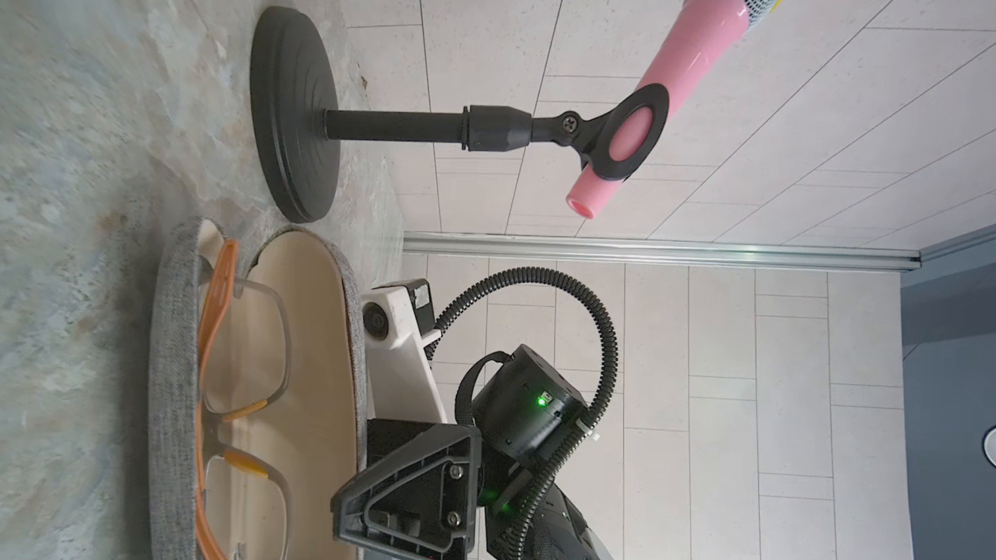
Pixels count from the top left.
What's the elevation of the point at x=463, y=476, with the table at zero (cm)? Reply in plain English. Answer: It's 11.7 centimetres up.
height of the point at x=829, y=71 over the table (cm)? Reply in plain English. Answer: It's 44.3 centimetres up.
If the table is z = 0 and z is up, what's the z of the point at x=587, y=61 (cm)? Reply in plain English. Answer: It's 21.8 centimetres up.
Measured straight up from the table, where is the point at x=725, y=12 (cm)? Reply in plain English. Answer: Its height is 24.9 centimetres.
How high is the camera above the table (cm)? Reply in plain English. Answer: The camera is at 11.6 centimetres.
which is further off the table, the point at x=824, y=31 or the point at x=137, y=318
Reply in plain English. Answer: It's the point at x=824, y=31.
